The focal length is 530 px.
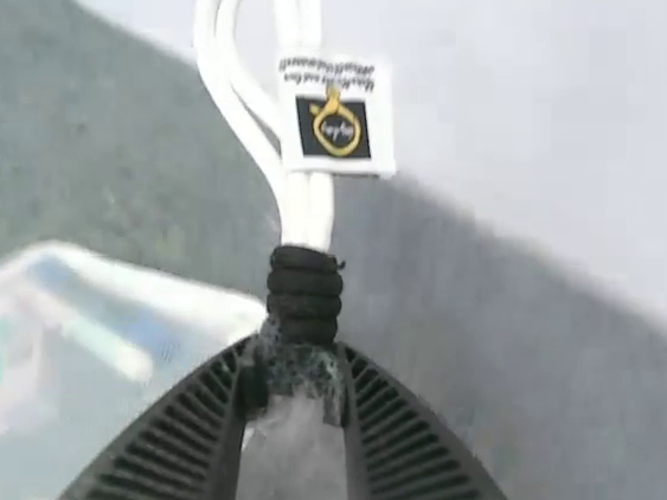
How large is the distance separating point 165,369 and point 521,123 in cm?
29.0

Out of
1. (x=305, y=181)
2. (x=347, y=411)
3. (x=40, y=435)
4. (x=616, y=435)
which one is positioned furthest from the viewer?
(x=616, y=435)

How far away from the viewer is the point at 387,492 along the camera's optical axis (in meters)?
0.085

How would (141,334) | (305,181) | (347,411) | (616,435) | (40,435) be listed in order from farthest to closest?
(616,435), (141,334), (40,435), (305,181), (347,411)

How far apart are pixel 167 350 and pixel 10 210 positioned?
142 millimetres

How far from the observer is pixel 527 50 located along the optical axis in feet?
1.101

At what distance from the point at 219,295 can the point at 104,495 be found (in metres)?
0.288

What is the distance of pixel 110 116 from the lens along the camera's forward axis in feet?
1.367

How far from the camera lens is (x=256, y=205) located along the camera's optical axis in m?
0.412

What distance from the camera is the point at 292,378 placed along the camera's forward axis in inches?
4.60

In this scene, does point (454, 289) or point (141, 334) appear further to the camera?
point (454, 289)

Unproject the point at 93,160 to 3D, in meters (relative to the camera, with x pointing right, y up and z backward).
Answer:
(-0.176, 0.065, -0.393)

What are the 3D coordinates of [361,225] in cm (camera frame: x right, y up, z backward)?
(2.3, 2.0, -43.3)

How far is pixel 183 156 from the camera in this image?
0.417m

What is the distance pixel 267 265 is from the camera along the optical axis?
388 mm

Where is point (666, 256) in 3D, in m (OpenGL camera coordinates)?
(0.262, -0.005, -0.421)

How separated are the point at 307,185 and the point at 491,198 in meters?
0.336

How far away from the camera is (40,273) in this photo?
33.9 cm

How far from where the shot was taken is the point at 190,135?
429 millimetres

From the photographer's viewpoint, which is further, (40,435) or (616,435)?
(616,435)

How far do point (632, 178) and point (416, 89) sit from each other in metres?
0.165

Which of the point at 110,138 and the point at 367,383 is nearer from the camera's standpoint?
the point at 367,383

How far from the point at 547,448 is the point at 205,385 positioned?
1.138ft
